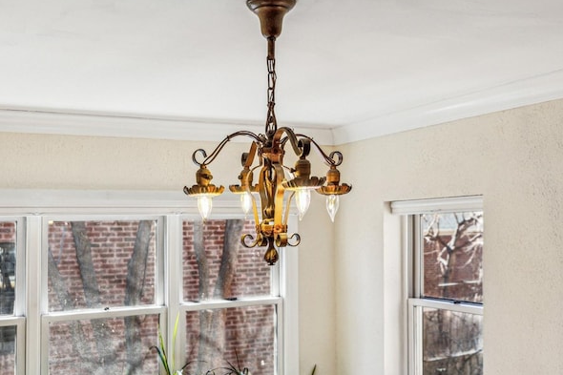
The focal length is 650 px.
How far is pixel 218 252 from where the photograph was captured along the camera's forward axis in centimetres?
441

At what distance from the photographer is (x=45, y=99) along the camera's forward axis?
11.1ft

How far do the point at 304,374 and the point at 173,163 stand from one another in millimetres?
1747

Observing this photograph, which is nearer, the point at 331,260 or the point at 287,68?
the point at 287,68

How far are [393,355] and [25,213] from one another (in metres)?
2.43

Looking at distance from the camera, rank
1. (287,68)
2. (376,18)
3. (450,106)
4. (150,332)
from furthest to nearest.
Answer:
(150,332), (450,106), (287,68), (376,18)

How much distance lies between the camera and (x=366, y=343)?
436 centimetres

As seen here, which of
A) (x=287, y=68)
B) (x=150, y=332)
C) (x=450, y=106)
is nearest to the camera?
(x=287, y=68)

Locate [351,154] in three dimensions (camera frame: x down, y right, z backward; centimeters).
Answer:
(-23, 48, -447)

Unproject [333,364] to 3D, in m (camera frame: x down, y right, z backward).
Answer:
(1.27, 0.37, -4.69)

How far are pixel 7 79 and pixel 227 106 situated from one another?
47.3 inches

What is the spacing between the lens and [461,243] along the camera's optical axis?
3761mm

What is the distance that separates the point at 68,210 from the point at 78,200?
0.27 feet

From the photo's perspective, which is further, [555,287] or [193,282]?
[193,282]

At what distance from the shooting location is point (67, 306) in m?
3.97

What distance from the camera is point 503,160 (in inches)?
129

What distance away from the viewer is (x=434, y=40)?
7.76 ft

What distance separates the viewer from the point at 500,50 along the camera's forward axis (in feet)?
8.23

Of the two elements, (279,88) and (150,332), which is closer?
(279,88)

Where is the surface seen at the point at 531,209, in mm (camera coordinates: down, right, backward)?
(104, 1191, -3123)

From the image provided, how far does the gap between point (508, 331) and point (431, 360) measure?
2.90ft

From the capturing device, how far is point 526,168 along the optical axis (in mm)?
3155

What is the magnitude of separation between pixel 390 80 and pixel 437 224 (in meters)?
1.25
